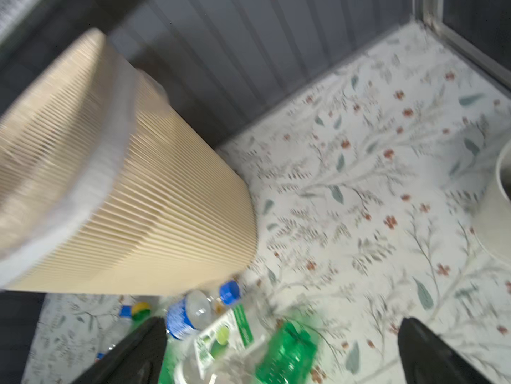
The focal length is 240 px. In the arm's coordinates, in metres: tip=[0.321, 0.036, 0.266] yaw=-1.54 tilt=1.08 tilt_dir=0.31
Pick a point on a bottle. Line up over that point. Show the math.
Bottle: pixel (191, 314)
Spot straight below the gripper: (377, 342)
Error right in the image ~ -0.251 m
Error up in the image ~ 0.039 m
Image right, in the arm's axes = (cos(yaw), sin(yaw)) = (cos(-1.54), sin(-1.54)) = (0.031, -1.000)
Image up, in the arm's axes = (-sin(yaw), cos(yaw)) = (1.000, 0.031)
Move = error right * image right + error up * image up = -0.251 * (0.031, -1.000) + 0.039 * (1.000, 0.031) = (0.031, 0.252) m
New position = tip + move = (0.321, 0.036) + (0.031, 0.252) = (0.352, 0.288) m
Distance to move = sqrt(0.031**2 + 0.252**2) = 0.254 m
Lined up before moving (within 0.02 m)? 0.254 >= 0.02, so no
